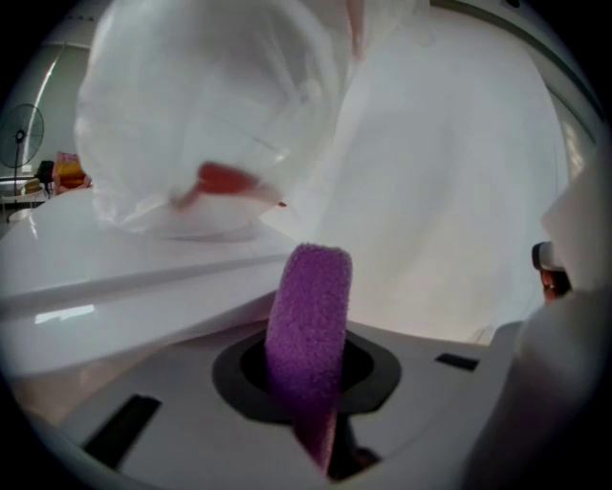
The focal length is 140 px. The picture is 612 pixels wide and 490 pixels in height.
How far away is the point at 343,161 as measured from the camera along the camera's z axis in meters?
0.414

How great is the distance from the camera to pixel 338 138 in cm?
41.4

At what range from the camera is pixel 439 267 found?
12.17 inches

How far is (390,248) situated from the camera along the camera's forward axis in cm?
37.5

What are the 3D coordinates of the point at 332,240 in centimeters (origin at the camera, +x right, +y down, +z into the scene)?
(8.4, -1.5, 45.6)

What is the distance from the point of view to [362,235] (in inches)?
16.14

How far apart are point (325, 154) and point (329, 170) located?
65mm

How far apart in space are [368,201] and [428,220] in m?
0.178

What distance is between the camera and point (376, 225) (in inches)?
15.31

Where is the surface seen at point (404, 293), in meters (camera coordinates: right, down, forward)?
(0.287, 0.139, 0.358)

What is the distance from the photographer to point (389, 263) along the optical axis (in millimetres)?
378

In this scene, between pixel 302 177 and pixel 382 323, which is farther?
pixel 302 177

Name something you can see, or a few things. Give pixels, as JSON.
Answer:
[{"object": "bottle", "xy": [210, 114]}, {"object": "cloth", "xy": [308, 326]}]

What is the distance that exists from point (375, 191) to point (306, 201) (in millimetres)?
226

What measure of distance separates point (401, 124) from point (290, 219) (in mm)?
491

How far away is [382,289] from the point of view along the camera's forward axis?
0.391 meters

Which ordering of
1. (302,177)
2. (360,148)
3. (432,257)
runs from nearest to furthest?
1. (432,257)
2. (360,148)
3. (302,177)
